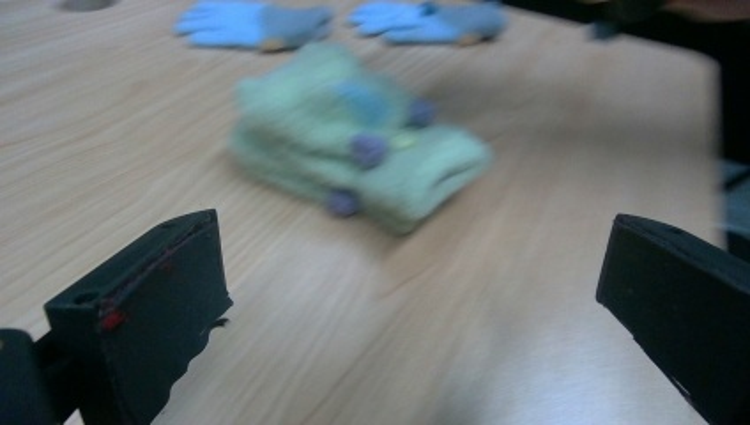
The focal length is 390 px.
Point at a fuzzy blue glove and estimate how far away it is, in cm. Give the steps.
Pixel: (428, 22)
Endpoints: (349, 21), (504, 25)
Size in the image = sqrt((504 - 349)^2 + (25 - 21)^2) = 155 px
Real size: about 13.9 cm
Distance from the camera = focal length * real size / size in the image = 390 * 13.9 / 155 = 35.0 cm
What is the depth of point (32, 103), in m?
0.239
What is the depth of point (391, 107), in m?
0.178
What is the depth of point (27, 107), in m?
0.237
